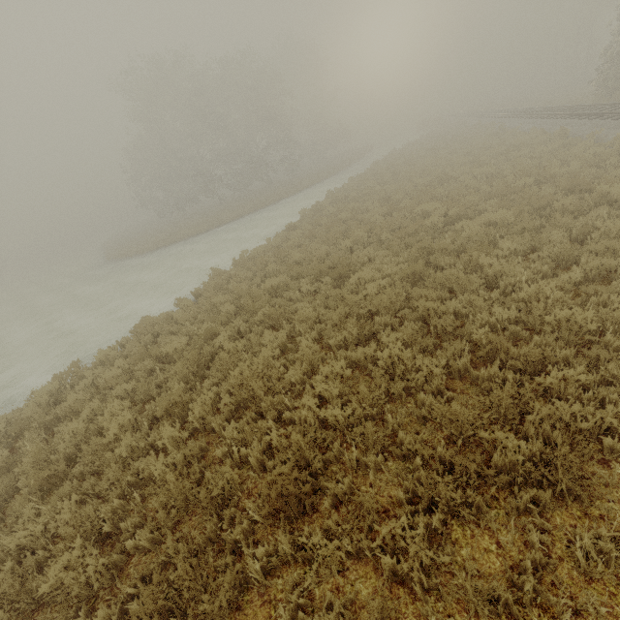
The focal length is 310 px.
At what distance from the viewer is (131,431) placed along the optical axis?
6.14 m

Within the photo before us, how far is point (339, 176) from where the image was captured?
33.8 metres

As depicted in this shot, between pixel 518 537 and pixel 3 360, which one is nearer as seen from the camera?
pixel 518 537

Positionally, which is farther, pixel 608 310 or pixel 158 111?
pixel 158 111

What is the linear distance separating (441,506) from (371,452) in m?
1.22

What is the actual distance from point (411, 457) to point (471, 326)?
2729 millimetres

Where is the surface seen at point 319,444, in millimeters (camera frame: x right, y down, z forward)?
(136, 1978, 4570)

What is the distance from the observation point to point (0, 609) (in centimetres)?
363

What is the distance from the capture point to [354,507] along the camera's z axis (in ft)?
12.0

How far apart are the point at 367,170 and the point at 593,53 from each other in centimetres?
3253

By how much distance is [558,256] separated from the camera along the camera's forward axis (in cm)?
691

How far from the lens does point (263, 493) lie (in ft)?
14.0

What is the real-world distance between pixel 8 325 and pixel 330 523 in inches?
1050

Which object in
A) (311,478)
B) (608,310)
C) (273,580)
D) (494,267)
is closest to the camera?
(273,580)

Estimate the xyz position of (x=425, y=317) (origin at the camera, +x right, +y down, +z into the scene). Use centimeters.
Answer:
(241, 15, 645)

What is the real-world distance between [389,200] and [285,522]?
15016 millimetres

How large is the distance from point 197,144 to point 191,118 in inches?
107

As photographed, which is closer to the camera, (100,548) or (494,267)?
(100,548)

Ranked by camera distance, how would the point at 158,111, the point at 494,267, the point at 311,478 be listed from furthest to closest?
the point at 158,111, the point at 494,267, the point at 311,478

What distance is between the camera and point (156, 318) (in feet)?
35.9

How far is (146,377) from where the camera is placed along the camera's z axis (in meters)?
8.03
